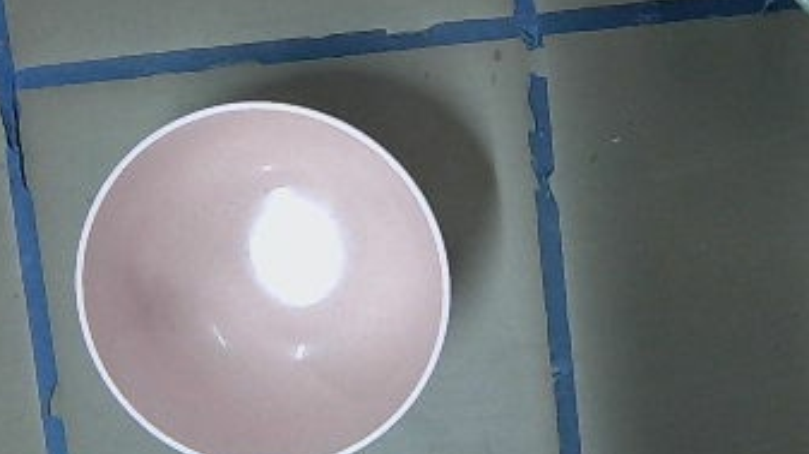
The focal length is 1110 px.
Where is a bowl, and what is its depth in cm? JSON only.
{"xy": [265, 267], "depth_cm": 50.1}
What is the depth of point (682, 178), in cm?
48.9
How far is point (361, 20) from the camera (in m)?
0.492
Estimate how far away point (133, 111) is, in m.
0.504
